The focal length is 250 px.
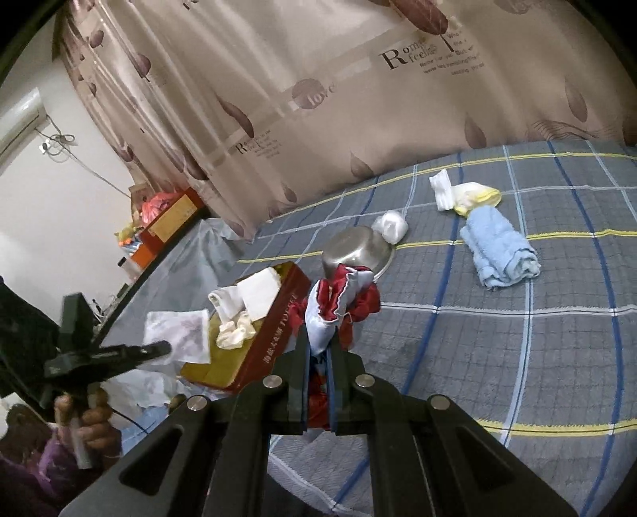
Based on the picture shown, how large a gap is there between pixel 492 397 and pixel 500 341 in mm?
53

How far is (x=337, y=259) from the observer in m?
0.35

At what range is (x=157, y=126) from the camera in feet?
2.11

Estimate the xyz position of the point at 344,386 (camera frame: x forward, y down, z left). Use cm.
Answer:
(7.4, 3.8, -0.9)

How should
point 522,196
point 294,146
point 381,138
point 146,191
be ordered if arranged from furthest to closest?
point 146,191, point 294,146, point 381,138, point 522,196

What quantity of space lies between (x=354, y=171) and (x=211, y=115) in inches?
19.92

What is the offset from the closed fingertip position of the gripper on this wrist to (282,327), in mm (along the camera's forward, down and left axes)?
(211, 45, 51)

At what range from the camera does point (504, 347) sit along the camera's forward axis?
160 mm

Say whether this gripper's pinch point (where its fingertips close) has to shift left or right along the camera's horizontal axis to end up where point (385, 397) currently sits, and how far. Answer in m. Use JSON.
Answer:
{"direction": "right", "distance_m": 0.021}

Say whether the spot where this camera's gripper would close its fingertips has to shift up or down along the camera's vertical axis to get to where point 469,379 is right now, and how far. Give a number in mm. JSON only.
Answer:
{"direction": "down", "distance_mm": 56}

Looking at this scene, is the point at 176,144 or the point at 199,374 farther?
the point at 176,144

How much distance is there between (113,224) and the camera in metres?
1.05

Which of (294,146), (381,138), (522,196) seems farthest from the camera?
(294,146)

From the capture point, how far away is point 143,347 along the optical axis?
9.40 inches

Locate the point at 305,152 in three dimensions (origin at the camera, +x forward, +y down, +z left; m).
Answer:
(0.573, -0.300, 0.029)

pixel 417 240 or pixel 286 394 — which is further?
pixel 417 240

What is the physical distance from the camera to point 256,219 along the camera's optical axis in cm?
87.0

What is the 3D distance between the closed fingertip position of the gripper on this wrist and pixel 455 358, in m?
0.14

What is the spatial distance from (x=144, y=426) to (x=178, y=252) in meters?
0.75

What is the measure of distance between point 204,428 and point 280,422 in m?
0.02

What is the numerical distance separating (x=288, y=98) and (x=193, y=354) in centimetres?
55.3

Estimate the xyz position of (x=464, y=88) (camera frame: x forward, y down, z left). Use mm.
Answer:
(291, -329, -268)

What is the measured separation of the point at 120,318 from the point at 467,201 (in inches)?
46.80

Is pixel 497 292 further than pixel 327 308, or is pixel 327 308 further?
pixel 497 292

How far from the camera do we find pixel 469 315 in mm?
207

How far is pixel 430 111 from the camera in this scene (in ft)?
1.23

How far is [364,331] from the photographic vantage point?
0.904ft
